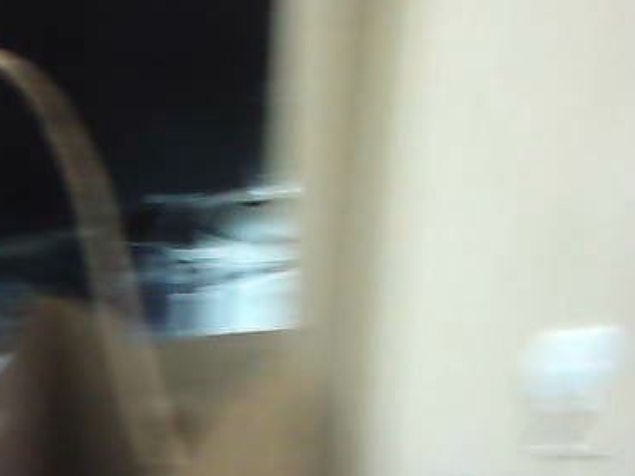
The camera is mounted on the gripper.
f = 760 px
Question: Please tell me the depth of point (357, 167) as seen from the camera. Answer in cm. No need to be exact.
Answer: 27 centimetres

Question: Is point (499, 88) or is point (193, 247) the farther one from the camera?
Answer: point (193, 247)

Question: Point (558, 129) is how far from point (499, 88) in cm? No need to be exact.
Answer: 3 centimetres

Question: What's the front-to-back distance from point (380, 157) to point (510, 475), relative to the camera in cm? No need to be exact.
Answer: 5 centimetres

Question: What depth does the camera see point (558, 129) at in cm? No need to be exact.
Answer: 26 centimetres

